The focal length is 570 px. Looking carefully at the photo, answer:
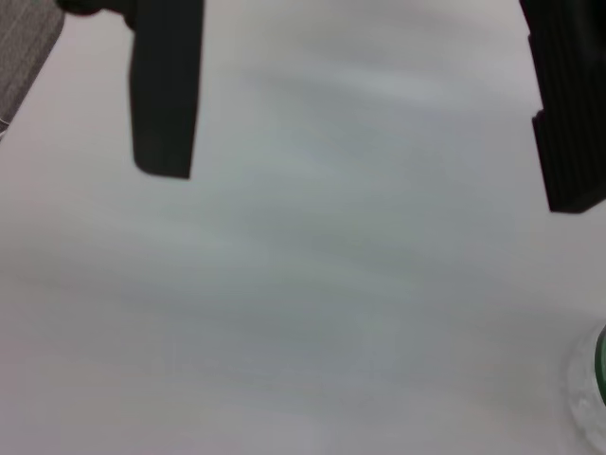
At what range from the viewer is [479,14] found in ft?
1.02

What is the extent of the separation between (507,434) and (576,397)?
30 mm

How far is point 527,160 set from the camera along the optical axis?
26.6cm

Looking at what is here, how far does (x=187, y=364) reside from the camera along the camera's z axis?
20.5 centimetres

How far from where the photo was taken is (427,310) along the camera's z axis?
0.23 metres

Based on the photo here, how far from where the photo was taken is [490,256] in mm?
240

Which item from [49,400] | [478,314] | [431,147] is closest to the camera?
[49,400]

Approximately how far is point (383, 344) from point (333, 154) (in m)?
0.09

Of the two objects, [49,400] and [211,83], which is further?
[211,83]

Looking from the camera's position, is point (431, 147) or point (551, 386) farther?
point (431, 147)

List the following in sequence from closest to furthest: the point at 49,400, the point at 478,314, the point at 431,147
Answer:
the point at 49,400 → the point at 478,314 → the point at 431,147

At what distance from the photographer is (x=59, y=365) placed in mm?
201

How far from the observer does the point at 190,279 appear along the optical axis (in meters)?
0.22

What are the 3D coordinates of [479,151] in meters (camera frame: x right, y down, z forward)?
(0.078, -0.036, 0.265)

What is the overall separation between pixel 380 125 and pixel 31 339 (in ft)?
0.55

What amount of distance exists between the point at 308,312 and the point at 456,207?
82 millimetres

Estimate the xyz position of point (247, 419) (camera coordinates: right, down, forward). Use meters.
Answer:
(-0.021, 0.066, 0.199)

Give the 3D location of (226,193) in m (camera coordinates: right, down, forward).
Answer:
(-0.034, -0.015, 0.239)

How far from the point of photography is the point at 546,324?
22.9 cm

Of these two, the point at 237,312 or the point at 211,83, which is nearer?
the point at 237,312

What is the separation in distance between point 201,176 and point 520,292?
0.14 m

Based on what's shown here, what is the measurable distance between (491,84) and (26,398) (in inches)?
9.58

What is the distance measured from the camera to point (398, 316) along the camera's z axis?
223mm
